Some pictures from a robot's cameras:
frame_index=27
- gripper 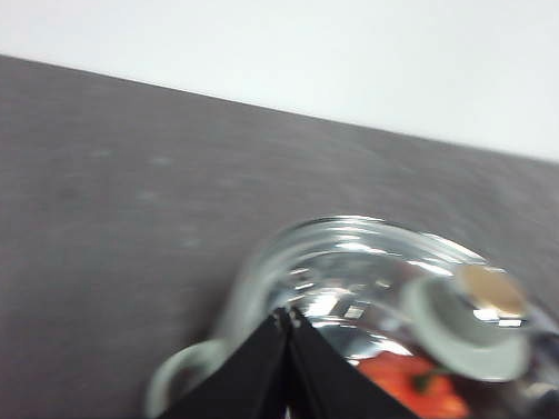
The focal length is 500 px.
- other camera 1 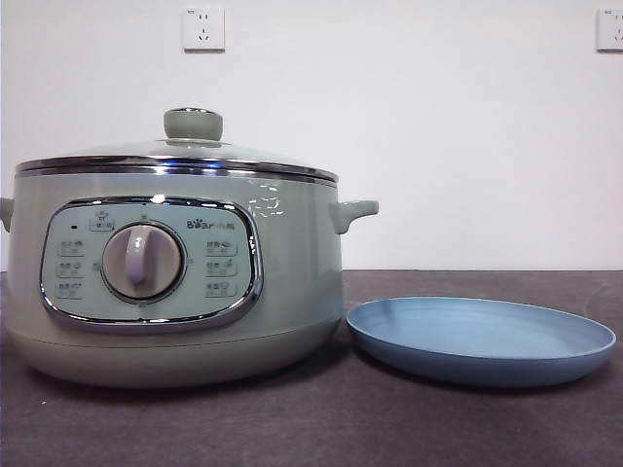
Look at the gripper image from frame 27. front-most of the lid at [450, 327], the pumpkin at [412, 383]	lid
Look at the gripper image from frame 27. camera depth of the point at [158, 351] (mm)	388
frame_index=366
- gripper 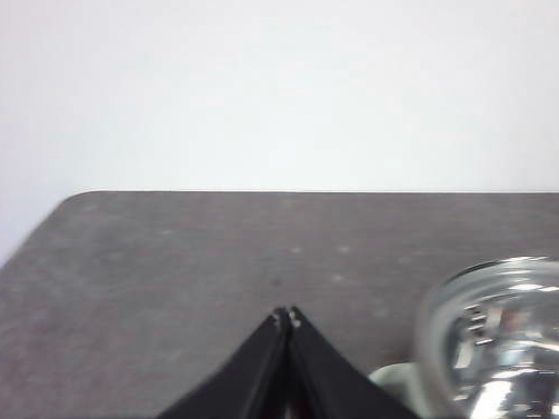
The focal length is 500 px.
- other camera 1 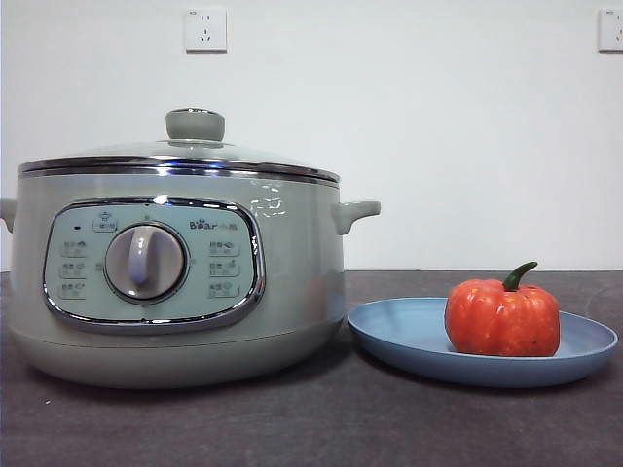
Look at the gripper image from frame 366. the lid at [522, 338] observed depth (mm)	358
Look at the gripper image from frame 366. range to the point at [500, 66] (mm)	772
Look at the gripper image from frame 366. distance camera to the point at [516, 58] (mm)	768
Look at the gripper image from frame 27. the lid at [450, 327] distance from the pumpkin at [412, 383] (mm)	76
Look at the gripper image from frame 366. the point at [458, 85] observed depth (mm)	780
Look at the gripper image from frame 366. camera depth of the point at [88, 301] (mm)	560
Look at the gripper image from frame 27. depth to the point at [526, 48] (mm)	864
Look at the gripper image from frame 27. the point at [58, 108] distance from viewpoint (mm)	611
